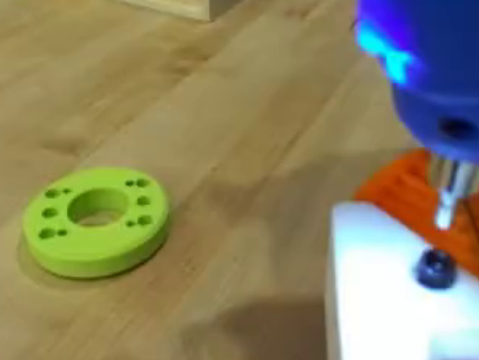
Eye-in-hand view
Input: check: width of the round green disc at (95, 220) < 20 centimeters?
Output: Yes.
